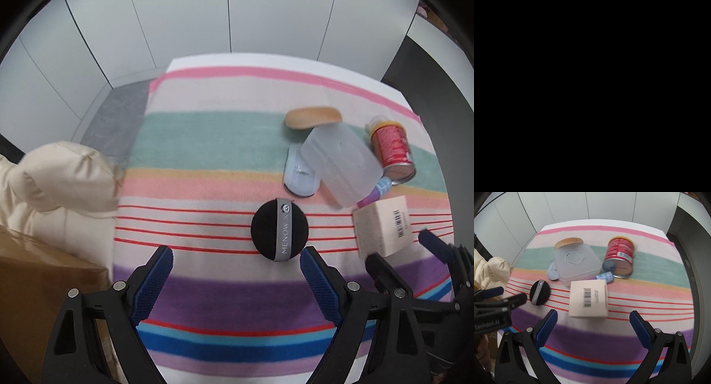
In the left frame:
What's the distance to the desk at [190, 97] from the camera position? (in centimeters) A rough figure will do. approx. 22cm
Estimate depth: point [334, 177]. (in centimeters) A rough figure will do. approx. 14cm
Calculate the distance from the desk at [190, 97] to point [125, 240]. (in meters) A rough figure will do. approx. 0.20m
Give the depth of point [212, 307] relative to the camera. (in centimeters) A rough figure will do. approx. 14cm
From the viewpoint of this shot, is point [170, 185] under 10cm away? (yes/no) no
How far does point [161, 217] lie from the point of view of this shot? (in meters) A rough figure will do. approx. 0.17m
